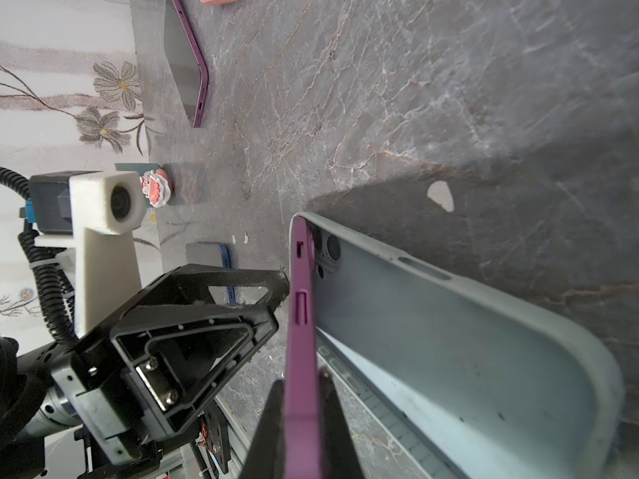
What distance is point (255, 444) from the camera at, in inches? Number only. 2.7
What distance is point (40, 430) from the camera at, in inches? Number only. 7.5
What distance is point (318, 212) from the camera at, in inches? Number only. 7.1
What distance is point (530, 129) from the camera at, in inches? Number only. 3.6
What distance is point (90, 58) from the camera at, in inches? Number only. 23.8
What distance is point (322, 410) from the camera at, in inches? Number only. 3.1
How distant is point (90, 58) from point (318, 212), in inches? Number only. 29.2
